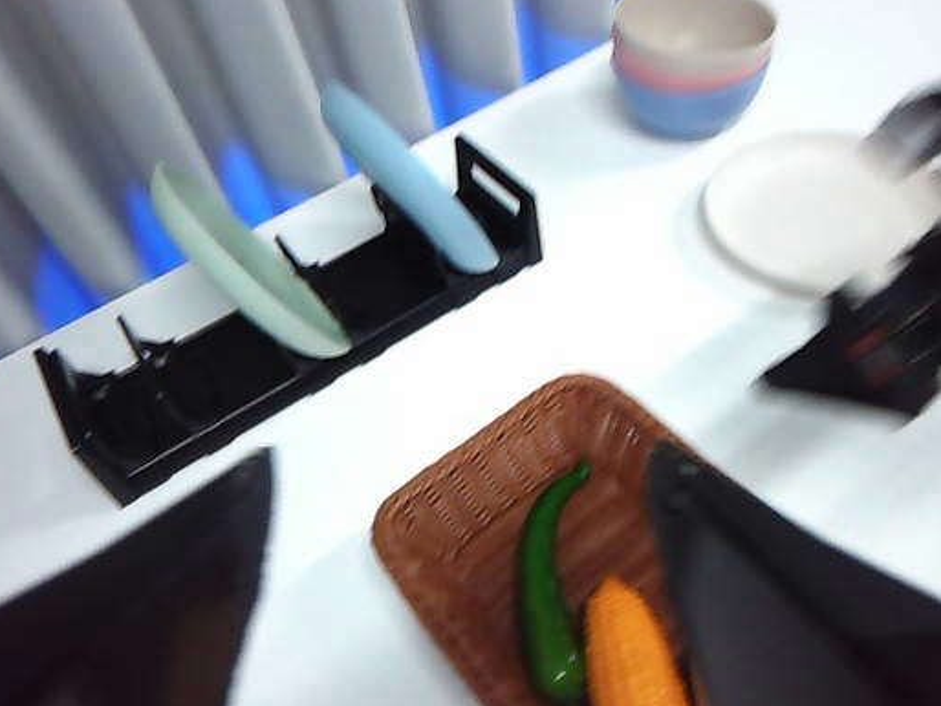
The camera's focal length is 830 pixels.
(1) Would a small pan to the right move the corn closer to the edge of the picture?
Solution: no
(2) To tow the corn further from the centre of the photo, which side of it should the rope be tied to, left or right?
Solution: right
